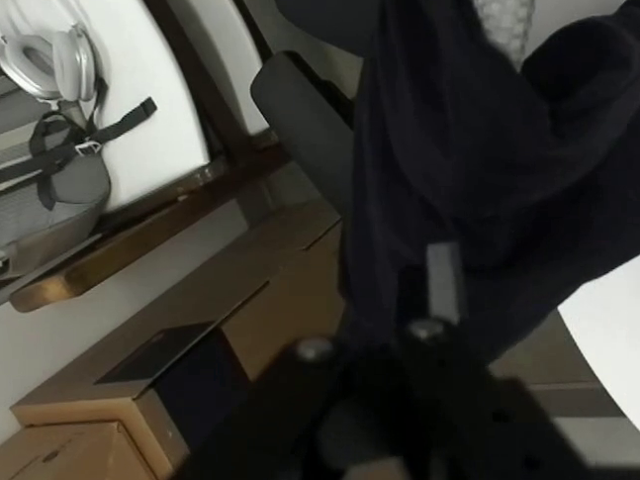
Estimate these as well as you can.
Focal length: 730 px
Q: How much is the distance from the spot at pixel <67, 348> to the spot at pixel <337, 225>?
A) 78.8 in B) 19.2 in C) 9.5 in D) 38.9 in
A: B)
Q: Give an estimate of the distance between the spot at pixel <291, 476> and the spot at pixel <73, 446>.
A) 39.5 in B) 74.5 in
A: A)
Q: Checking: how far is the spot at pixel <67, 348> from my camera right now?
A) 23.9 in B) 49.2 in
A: B)
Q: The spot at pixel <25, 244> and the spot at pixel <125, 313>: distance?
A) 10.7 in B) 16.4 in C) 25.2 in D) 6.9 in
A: A)
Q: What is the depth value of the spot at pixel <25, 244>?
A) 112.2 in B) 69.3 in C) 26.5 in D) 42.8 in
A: D)
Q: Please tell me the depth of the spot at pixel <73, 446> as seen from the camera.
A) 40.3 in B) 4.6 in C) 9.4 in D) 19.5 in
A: A)
